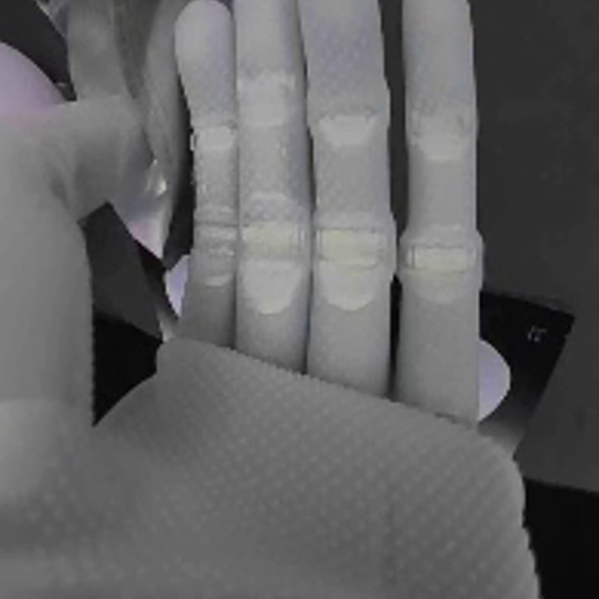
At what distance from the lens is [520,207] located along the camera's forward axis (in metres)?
0.235

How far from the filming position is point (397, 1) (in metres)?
0.200

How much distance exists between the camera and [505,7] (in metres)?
0.183

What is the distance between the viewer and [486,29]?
0.191m

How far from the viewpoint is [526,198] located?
0.231 meters

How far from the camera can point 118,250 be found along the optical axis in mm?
405

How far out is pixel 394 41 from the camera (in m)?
0.215
